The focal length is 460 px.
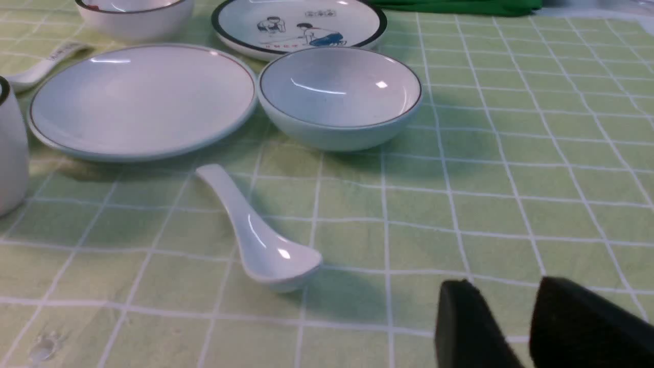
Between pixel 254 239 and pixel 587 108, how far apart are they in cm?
34.5

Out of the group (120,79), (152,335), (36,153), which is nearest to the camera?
(152,335)

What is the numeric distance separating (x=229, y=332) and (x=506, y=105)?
32.9cm

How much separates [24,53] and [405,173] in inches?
16.02

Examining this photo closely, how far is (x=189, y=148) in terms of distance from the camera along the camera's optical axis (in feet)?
1.119

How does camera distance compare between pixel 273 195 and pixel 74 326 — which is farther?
pixel 273 195

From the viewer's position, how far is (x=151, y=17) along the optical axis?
17.23 inches

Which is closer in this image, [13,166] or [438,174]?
[13,166]

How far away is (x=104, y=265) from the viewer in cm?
28.0

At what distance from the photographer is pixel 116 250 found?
28.9cm

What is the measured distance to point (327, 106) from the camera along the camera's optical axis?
415 millimetres

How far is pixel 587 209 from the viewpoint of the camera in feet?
1.109

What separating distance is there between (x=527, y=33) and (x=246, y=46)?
1.115 ft

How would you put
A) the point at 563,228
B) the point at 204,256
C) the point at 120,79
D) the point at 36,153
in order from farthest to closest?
the point at 120,79
the point at 36,153
the point at 563,228
the point at 204,256

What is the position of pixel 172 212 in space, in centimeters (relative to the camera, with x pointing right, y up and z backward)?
(-11.1, -1.4, -31.6)

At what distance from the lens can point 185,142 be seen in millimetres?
350

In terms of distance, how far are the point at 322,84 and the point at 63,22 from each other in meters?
0.333

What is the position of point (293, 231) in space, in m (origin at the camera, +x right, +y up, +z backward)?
(-0.028, -0.026, -0.308)

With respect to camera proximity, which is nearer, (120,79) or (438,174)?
(438,174)

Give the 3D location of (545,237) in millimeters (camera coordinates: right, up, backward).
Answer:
(142, -31, -315)

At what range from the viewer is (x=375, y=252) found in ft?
0.974

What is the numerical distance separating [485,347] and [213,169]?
0.285 metres

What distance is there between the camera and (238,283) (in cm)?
27.4
